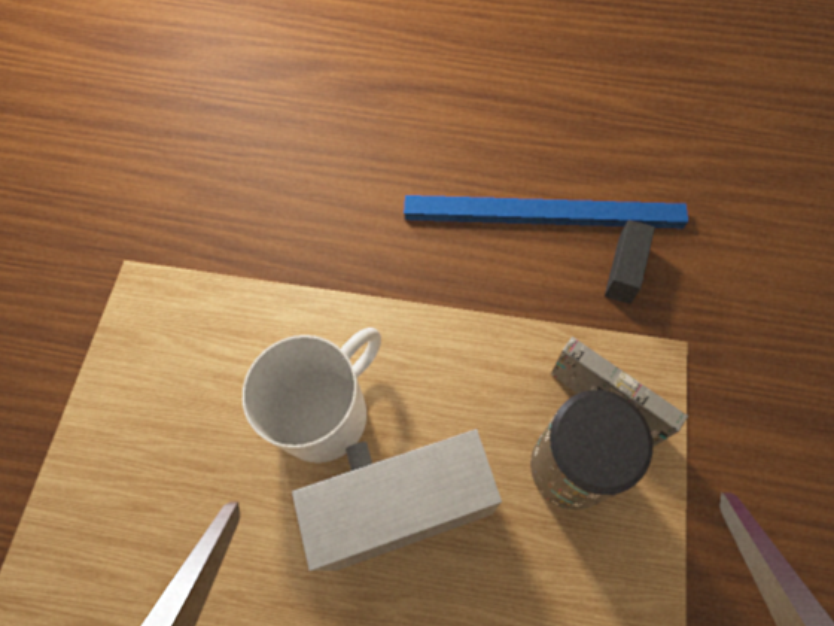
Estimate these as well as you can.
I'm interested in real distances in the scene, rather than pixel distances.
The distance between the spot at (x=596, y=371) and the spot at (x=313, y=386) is 23cm.
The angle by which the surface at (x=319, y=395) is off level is 0°.
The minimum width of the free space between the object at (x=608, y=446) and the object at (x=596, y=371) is 2cm.
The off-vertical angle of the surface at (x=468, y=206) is 89°.
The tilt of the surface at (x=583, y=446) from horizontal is 0°.
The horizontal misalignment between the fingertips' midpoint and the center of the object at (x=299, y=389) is 15cm.
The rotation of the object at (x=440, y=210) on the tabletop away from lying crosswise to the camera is 3°.
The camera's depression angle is 69°.
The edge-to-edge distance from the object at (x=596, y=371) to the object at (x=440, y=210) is 13cm.
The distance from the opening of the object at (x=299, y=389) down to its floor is 9cm.
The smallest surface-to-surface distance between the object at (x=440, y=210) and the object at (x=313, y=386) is 13cm.
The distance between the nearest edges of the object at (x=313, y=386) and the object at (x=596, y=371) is 14cm.
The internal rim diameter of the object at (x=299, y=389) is 8cm.
